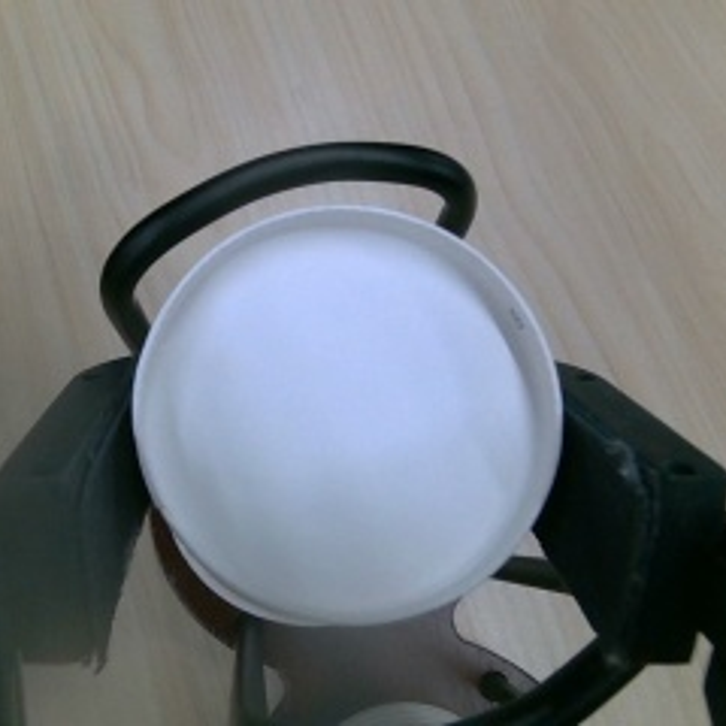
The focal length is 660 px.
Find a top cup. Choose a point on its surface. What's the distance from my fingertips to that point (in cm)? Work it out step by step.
Where the fingertips would meet: at (326, 400), depth ~ 11.2 cm
Top cup: at (346, 412), depth ~ 8.0 cm
Ahead = object depth - fingertip depth = 8.0 - 11.2 = -3.2 cm
Right of the fingertips ~ 0.0 cm
Down from the fingertips ~ 0.0 cm
Distance = sqrt(ahead**2 + right**2 + down**2) = sqrt((-3.2)**2 + 0.0**2 + 0.0**2) = 3.2 cm
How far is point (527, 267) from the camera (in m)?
0.24
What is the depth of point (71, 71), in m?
0.26
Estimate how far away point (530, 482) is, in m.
0.08
